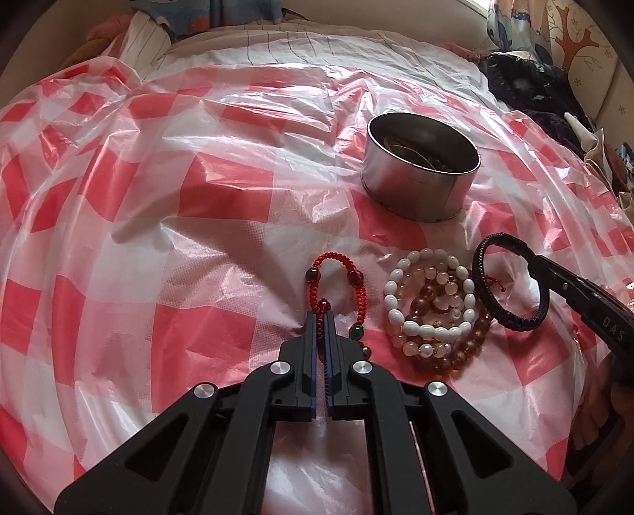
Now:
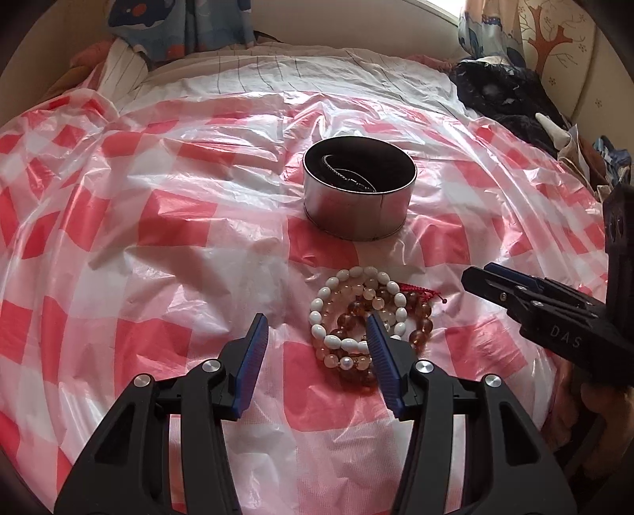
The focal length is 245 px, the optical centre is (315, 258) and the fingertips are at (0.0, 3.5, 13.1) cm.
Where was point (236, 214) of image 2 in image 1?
[296, 185]
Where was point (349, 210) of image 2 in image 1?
[420, 189]
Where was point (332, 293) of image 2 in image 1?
[404, 276]
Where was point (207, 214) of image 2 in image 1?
[263, 182]
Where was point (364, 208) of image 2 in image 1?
[435, 188]
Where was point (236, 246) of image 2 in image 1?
[302, 221]
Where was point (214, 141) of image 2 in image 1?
[258, 107]
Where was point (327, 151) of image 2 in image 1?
[387, 127]
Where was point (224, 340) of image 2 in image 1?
[291, 331]
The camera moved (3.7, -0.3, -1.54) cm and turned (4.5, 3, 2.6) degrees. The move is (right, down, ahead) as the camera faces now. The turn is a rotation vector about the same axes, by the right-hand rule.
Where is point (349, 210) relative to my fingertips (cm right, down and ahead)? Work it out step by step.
Same point in image 1: (420, 189)
Lens distortion: too large to triangulate
Depth ≈ 17.5 cm
Right of the camera = (x - centre x) · depth / focal length = (349 - 315) · 17.5 / 245 = 2.4 cm
Down from the camera = (y - centre y) · depth / focal length = (210 - 258) · 17.5 / 245 = -3.4 cm
From the fingertips = (right, down, depth) - fingertips = (2.4, -3.4, 17.5) - (0.0, 3.5, 13.1) = (2.4, -6.9, 4.4) cm
Would closing now pinch that exact spot? no
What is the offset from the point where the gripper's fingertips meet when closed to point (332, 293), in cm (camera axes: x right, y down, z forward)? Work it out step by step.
Same point in image 1: (404, 276)
Lens distortion: small
Without the rotation = (404, 276) rotated by (-4.5, -3, -2.6) degrees = (392, 291)
Shift in x = 392 - 332 = 60 px
Pixels from centre = 392 - 315 = 77 px
Depth = (focal length · move right - pixels from centre · move ahead) / shift = (245 · 3.7 - 77 · (-1.54)) / 60 = (906.5 - (-118.58)) / 60 = 1025.08 / 60 = 17.1 cm
Right of the camera = (x - centre x) · depth / focal length = (332 - 315) · 17.1 / 245 = 1.2 cm
Down from the camera = (y - centre y) · depth / focal length = (293 - 258) · 17.1 / 245 = 2.4 cm
From the fingertips = (right, down, depth) - fingertips = (1.2, 2.4, 17.1) - (0.0, 3.5, 13.1) = (1.2, -1.1, 4.0) cm
Would closing now pinch that exact spot? no
